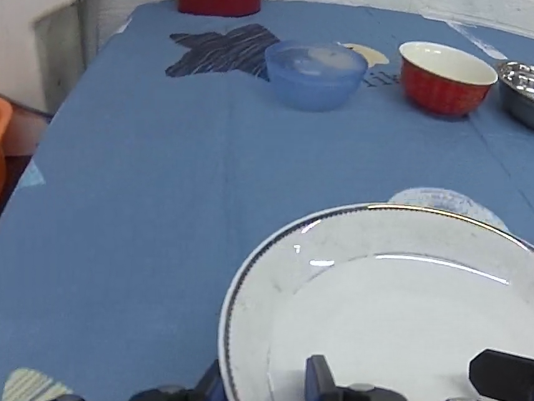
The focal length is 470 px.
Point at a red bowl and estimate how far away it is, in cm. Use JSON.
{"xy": [446, 80], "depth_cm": 41.0}
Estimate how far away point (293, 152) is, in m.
0.384
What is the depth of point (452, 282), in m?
0.212
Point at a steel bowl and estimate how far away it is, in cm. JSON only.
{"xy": [522, 100], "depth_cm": 44.7}
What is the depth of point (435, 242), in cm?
21.8
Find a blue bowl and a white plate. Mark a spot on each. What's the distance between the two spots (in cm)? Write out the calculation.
Blue bowl: at (297, 77), depth ≈ 40.5 cm
White plate: at (400, 294), depth ≈ 20.6 cm
Difference in the image plane ≈ 18.4 cm
Depth difference = 40.5 − 20.6 = 19.9 cm
Distance = √(difference in the image plane² + depth difference²) = √(18.4² + 19.9²) = 27.1 cm
